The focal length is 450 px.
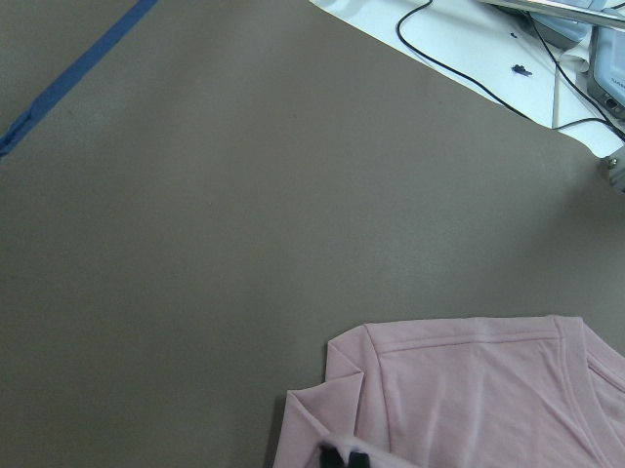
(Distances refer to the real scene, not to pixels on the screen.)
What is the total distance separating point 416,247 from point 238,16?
20.6 cm

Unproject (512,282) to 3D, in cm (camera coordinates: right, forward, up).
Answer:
(12.7, 29.0, -2.9)

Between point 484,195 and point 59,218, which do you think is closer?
point 59,218

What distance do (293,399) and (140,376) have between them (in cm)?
6.9

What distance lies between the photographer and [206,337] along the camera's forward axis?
21.4 centimetres

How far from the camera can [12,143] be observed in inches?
8.96

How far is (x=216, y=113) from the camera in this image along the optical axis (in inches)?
10.90

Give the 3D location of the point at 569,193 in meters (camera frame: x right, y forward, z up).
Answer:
(0.197, 0.348, 0.033)

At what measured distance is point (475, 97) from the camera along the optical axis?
1.205ft

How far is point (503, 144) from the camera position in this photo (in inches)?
13.80

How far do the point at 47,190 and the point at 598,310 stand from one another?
338 millimetres

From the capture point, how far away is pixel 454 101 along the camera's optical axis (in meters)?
0.356

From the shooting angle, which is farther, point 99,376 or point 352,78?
point 352,78

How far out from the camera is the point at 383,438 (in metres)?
0.219

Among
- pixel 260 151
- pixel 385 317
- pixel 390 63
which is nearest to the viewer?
pixel 385 317

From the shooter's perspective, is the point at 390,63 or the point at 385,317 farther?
the point at 390,63

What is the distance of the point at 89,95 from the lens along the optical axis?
255mm

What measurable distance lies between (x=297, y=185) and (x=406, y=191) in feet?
0.246

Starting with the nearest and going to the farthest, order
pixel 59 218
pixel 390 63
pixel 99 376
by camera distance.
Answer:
pixel 99 376, pixel 59 218, pixel 390 63

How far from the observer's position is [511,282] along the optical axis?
29.0 centimetres

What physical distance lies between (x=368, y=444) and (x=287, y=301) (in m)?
0.078

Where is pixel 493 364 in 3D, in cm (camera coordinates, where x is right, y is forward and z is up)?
(10.2, 25.7, -7.2)

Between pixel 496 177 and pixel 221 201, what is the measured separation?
202 millimetres
